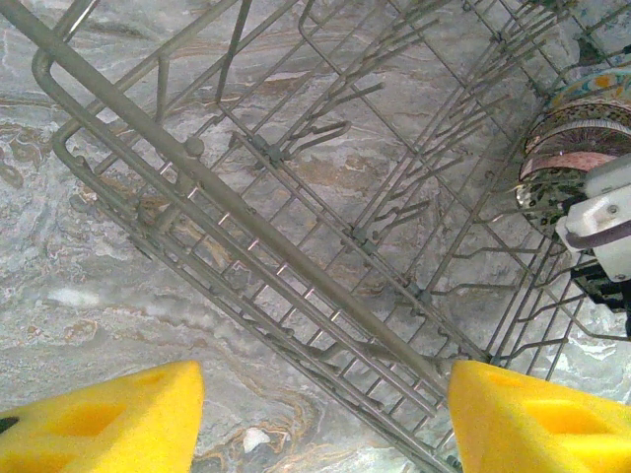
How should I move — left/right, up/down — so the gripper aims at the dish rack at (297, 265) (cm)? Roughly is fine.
left by 1 / up by 2

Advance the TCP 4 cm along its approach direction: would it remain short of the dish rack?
no

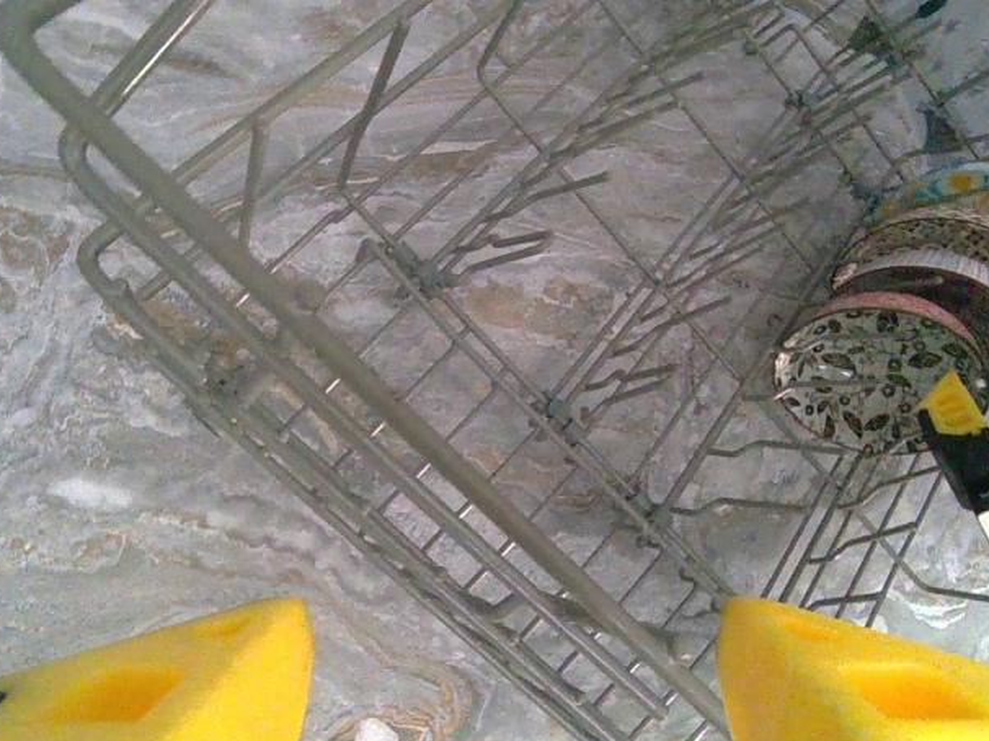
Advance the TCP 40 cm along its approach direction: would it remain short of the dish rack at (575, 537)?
no

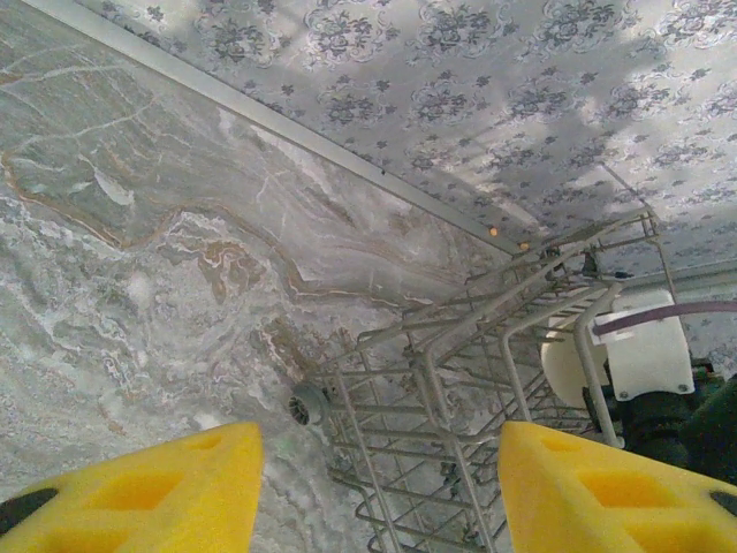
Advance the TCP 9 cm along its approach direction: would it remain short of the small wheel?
yes

